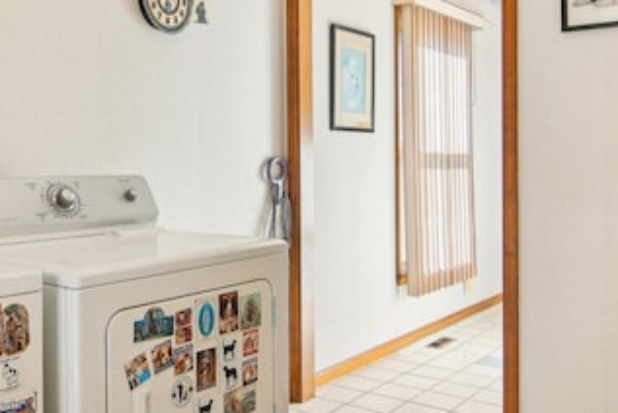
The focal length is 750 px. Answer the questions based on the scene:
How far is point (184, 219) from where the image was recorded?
9.54 feet

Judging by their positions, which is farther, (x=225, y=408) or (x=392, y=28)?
(x=392, y=28)

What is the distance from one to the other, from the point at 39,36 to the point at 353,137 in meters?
2.14

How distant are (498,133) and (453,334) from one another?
5.74 ft

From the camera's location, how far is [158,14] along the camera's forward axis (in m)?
2.67

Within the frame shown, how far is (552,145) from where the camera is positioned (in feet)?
9.37

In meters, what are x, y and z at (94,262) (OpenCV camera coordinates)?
(-0.46, 0.12, 1.60)

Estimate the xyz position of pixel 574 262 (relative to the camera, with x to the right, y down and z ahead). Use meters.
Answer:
(0.95, 0.19, 2.85)

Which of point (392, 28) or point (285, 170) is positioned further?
point (392, 28)

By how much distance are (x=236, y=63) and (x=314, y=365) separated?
5.02 ft

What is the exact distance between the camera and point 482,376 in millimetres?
4100

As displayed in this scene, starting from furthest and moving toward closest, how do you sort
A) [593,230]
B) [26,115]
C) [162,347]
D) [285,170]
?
[285,170], [593,230], [26,115], [162,347]

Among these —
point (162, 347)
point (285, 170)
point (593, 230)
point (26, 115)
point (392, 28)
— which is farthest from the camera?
point (392, 28)

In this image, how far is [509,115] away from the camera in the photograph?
2931 mm

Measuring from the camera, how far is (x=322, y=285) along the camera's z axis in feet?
12.7

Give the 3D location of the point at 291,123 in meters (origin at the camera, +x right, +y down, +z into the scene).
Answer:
(-0.08, -0.39, 3.48)

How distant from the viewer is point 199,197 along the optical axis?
9.78 feet

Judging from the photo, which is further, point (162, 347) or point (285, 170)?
point (285, 170)

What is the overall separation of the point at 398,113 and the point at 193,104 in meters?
1.89

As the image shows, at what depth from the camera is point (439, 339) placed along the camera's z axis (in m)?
4.87

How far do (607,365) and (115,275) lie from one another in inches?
78.1

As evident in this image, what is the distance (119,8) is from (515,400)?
6.79ft

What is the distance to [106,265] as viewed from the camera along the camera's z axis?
5.07ft
